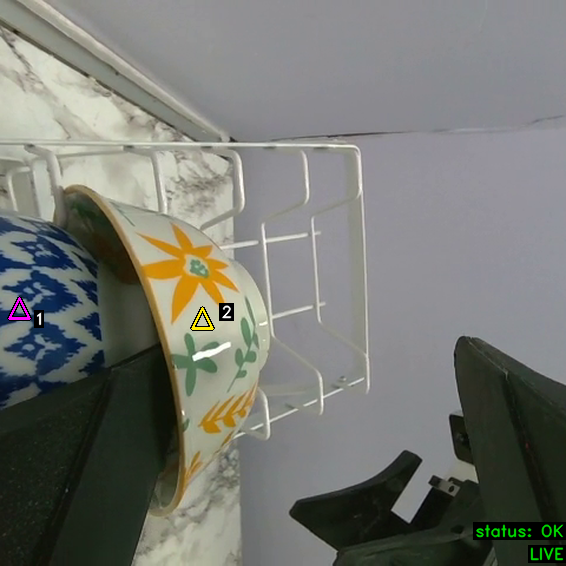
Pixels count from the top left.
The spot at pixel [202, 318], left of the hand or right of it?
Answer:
Left
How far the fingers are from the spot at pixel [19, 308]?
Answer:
8.1 centimetres
